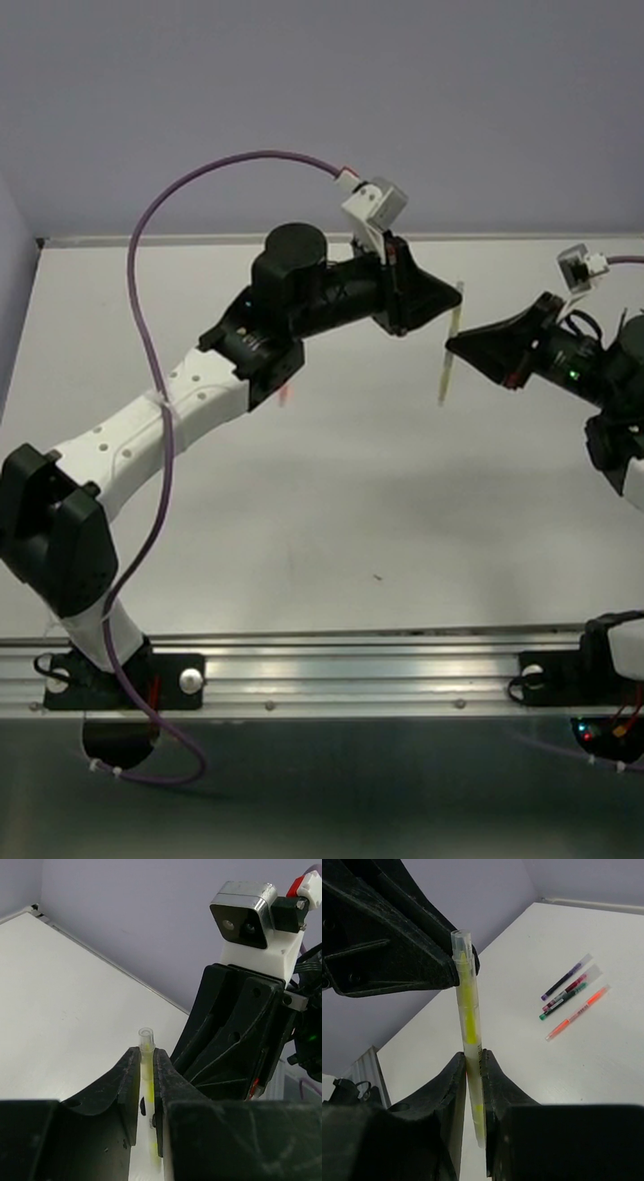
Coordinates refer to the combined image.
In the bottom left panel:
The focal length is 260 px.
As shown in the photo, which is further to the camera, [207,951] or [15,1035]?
[207,951]

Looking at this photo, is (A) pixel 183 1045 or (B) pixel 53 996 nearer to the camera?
(A) pixel 183 1045

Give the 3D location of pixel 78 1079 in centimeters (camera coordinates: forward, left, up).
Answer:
(47.7, 15.1, -10.9)

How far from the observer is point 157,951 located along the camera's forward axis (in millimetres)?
694

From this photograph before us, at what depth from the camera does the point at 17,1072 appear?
1.435ft

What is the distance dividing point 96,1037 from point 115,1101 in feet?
1.603

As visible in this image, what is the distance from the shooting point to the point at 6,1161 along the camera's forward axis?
29 mm

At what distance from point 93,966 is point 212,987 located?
528 mm

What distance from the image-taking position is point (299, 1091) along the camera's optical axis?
726 mm

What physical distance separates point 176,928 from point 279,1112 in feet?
2.138

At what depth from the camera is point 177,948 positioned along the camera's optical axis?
2.195ft

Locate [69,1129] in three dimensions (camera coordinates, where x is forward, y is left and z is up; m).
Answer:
(0.037, 0.013, -0.016)

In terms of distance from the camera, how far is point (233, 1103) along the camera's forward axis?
34 millimetres

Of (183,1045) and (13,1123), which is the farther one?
(183,1045)

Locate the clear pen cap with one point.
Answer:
(145,1037)

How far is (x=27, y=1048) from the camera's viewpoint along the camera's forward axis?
0.470 metres

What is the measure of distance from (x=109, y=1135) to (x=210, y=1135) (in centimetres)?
2.9

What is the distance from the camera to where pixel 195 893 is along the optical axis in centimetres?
58.0
